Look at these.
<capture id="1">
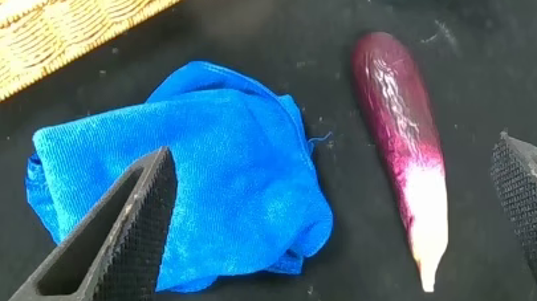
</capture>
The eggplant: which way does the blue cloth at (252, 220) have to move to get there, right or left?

right

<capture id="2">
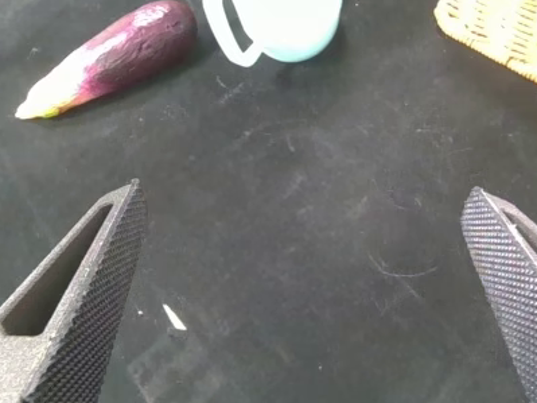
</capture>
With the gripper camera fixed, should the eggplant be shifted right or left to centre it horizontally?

right

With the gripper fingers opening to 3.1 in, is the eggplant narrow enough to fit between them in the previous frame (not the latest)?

yes

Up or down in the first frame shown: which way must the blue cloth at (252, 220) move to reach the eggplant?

up

